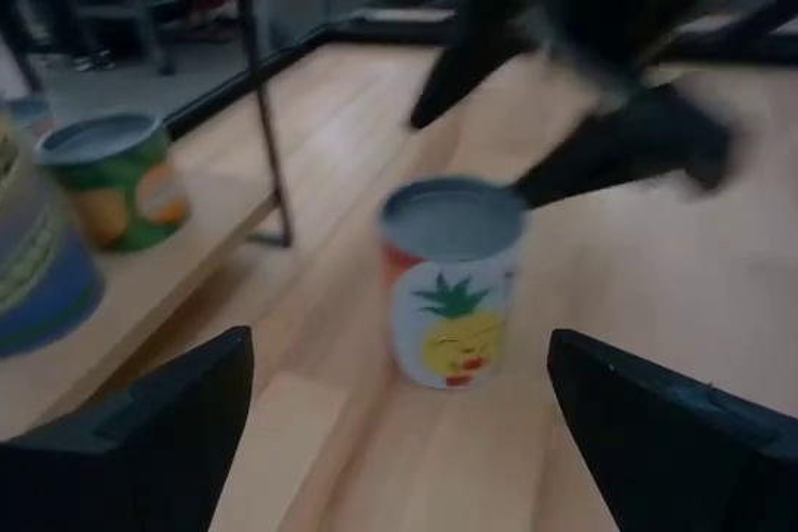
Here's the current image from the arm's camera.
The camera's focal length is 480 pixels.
[request] Next: overall length of the can at (449, 216). I need it in centimetres.
[reply] 10.3 cm
[request] What gripper opening do I need for the can at (449, 216) (centimetres)?
[reply] 5.3 cm
